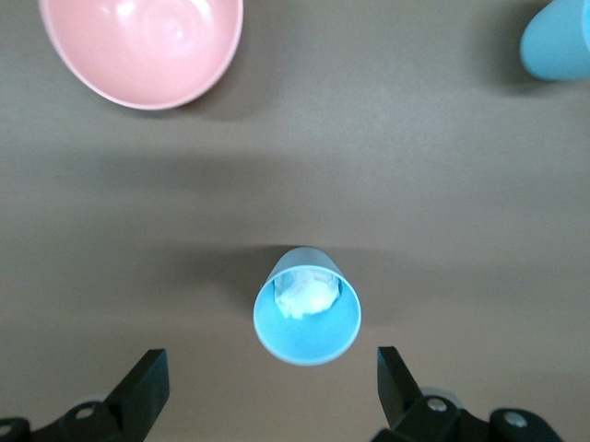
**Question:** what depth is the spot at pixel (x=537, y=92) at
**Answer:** The depth is 29.5 cm.

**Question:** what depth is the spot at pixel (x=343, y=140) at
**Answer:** The depth is 30.5 cm.

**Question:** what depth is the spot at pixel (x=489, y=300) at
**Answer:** The depth is 33.5 cm.

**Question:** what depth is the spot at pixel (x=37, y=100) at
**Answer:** The depth is 30.2 cm.

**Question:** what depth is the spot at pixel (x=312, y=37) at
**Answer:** The depth is 28.8 cm.

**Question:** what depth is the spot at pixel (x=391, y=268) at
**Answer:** The depth is 32.9 cm.

